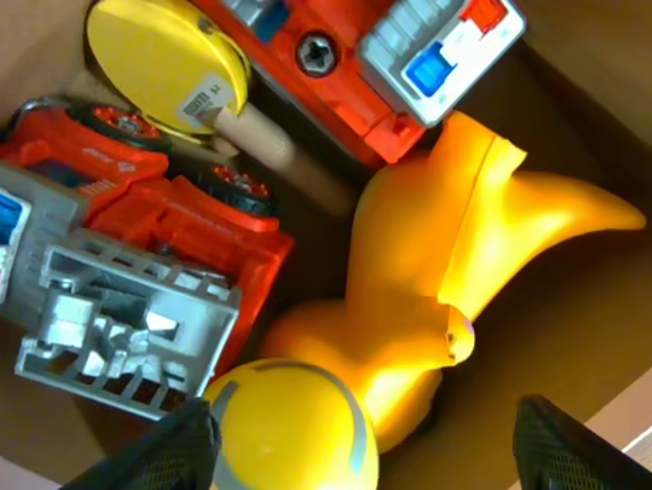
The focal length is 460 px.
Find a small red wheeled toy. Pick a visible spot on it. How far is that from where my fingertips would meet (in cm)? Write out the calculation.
Where the fingertips would meet: pixel (364, 421), depth ≈ 9.5 cm
Small red wheeled toy: pixel (121, 251), depth ≈ 11.3 cm
Forward = object depth - fingertip depth = 11.3 - 9.5 = 1.8 cm
Right of the fingertips ≈ -6.0 cm
Down from the fingertips ≈ -3.5 cm
Straight-line distance = sqrt(forward^2 + right^2 + down^2) = sqrt(1.8^2 + (-6.0)^2 + (-3.5)^2) = 7.2 cm
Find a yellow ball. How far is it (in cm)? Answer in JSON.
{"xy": [296, 463], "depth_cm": 11.1}
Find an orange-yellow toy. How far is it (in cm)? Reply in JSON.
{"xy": [457, 218], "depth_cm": 13.9}
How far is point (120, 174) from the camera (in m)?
0.128
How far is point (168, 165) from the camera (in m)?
0.148
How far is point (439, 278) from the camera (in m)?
0.143
